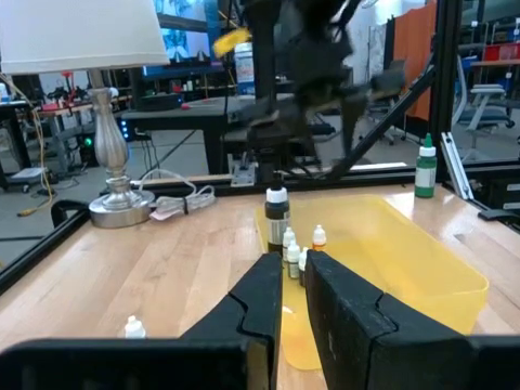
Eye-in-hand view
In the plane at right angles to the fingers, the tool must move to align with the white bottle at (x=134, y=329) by 12.6 centimetres to the left and 17.4 centimetres down.
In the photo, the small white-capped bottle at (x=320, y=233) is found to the right of the gripper.
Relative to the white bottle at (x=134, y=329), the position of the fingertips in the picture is higher.
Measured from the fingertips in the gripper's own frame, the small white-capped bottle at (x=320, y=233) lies 7.3 centimetres to the right, 14.7 centimetres down and 32.5 centimetres forward.
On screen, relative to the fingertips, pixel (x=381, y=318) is lower.
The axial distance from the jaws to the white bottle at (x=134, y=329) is 17.1 centimetres.
